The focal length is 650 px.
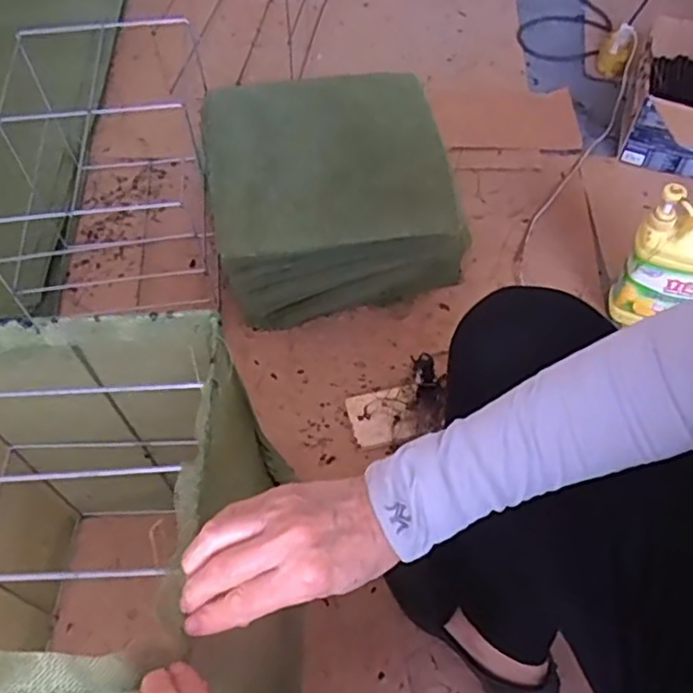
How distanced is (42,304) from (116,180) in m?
0.325

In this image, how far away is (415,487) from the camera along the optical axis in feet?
1.289

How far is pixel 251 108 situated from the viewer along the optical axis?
98.3 centimetres

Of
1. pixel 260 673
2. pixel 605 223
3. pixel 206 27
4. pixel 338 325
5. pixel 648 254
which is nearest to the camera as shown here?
pixel 260 673

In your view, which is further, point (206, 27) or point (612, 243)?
point (206, 27)

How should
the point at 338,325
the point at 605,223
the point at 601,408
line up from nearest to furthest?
the point at 601,408 < the point at 338,325 < the point at 605,223

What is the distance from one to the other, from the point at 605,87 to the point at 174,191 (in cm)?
89.9

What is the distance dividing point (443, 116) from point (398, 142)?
1.228ft

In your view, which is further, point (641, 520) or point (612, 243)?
point (612, 243)

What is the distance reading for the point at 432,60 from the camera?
4.567ft

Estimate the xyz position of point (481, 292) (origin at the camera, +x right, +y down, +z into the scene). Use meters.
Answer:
(0.217, -0.087, 1.053)

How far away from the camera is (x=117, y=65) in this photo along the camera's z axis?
1.397 meters

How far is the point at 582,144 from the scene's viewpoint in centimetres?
123.1

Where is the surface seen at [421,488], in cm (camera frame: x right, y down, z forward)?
(4.5, 8.5, 39.1)

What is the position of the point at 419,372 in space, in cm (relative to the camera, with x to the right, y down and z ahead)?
(9.9, 3.5, 88.6)

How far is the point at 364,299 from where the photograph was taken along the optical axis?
3.434 ft

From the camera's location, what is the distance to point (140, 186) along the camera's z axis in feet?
3.948

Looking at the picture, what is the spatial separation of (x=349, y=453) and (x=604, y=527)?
0.456m

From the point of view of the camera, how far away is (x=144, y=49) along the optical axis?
1.347 meters

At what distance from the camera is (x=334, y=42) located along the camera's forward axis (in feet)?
4.800

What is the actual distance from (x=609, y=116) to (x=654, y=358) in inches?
43.54

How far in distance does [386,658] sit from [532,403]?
0.492 meters

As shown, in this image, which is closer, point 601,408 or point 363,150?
point 601,408
